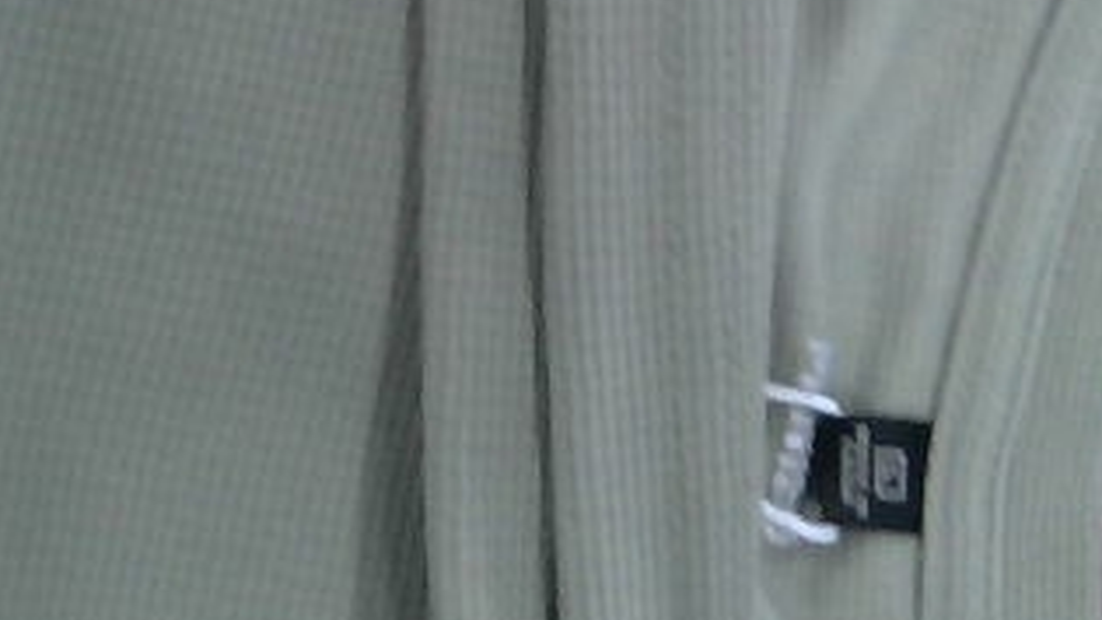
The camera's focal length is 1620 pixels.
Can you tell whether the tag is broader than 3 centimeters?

no

